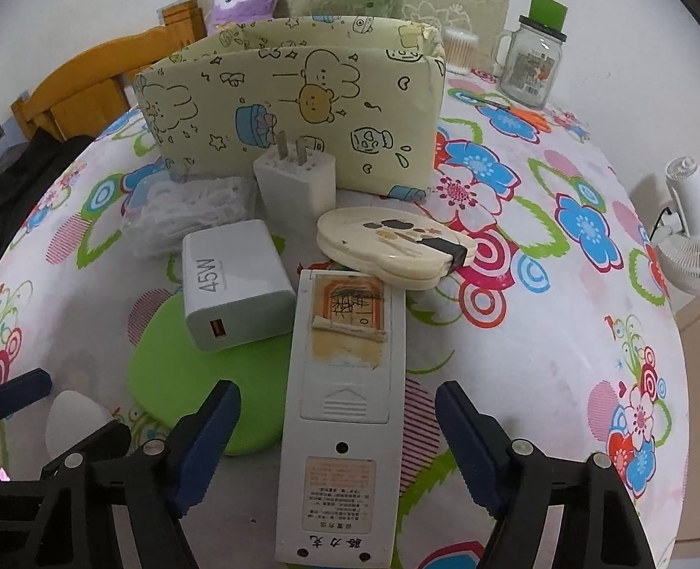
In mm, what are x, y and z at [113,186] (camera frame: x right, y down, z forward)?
(-221, -98, 213)

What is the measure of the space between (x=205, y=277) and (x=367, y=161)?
112 mm

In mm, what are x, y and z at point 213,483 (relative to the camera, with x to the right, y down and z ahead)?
(-60, 88, 104)

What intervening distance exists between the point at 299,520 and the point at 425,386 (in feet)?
0.267

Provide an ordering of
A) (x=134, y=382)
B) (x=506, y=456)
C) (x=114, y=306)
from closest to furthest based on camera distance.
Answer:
(x=506, y=456), (x=134, y=382), (x=114, y=306)

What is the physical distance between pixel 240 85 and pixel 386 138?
8.9 centimetres

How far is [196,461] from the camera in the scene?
6.6cm

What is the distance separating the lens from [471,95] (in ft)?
1.071

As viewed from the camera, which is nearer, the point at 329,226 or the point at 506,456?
the point at 506,456

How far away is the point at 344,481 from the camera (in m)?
0.090

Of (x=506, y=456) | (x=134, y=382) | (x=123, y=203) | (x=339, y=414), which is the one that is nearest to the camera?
(x=506, y=456)

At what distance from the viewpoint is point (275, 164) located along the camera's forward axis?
0.491 feet

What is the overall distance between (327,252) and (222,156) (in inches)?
4.73

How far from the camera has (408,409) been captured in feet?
0.418

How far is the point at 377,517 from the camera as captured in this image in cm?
8.4

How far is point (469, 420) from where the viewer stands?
8.2 cm

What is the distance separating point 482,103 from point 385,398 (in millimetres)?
384

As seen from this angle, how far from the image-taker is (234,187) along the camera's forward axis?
172 mm

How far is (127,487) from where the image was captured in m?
0.046

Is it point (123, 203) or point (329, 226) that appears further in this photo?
point (123, 203)

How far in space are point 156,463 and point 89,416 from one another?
101 millimetres

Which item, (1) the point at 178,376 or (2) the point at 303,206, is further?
(2) the point at 303,206

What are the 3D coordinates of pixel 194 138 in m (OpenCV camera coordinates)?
(-0.105, -0.103, 0.174)
